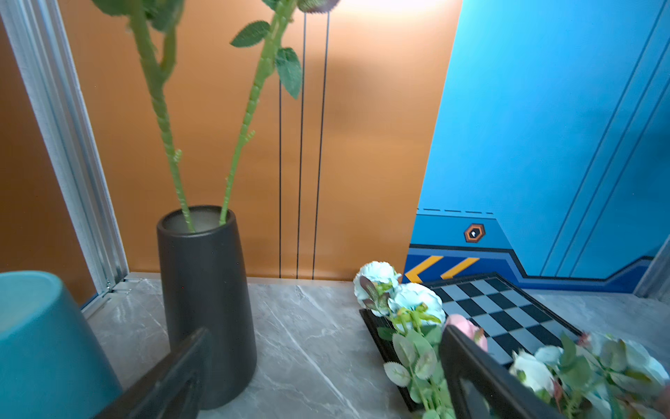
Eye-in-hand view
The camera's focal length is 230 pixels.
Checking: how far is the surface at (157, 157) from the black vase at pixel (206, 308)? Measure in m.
0.318 metres
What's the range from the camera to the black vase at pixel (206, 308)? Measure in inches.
9.0 inches
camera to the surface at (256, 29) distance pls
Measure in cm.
16.5 centimetres
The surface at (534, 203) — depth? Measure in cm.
48.1 centimetres
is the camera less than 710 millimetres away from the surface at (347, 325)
yes
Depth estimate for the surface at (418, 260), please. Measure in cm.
51.9 centimetres
